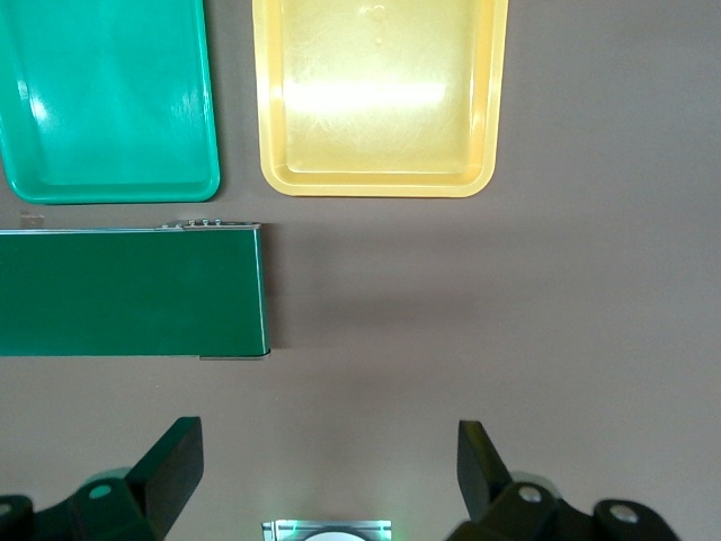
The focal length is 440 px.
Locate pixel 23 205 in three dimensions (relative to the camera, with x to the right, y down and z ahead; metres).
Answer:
(-0.426, -0.083, 0.540)

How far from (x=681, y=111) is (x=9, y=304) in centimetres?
80.6

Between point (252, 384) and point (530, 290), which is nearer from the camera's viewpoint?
point (530, 290)

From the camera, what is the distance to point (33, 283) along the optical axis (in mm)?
496

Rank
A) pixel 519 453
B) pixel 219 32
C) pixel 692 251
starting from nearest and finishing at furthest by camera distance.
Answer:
1. pixel 219 32
2. pixel 692 251
3. pixel 519 453

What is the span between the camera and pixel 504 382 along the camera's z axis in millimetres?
590

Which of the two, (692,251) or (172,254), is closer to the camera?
(172,254)

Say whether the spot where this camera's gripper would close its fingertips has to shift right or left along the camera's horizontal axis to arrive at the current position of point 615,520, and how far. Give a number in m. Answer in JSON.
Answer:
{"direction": "right", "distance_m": 0.066}

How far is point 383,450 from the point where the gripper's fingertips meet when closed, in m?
0.501

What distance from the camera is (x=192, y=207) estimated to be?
1.757 feet

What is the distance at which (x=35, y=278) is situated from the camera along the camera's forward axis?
0.495 m

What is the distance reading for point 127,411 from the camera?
0.616 meters

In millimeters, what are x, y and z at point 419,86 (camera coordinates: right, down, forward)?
(64, -210, 491)

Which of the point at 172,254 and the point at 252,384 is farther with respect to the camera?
the point at 252,384

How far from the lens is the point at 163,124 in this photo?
20.03 inches

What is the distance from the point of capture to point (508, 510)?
0.325 ft

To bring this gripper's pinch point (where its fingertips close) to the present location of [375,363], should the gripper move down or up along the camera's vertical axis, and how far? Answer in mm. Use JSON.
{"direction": "down", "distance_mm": 63}

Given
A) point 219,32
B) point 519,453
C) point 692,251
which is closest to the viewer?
point 219,32

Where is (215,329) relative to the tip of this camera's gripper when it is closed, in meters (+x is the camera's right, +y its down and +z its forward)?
(-0.161, 0.007, 0.343)

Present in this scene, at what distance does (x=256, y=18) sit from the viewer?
1.496 ft

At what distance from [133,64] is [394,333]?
17.56 inches

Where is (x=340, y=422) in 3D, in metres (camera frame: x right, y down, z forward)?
(-0.032, 0.211, 0.612)

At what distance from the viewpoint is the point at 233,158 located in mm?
518

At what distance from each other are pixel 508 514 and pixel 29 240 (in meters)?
0.567

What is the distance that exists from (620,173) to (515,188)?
0.407 feet

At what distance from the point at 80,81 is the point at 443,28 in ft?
1.373

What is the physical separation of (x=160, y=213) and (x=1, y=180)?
0.199 m
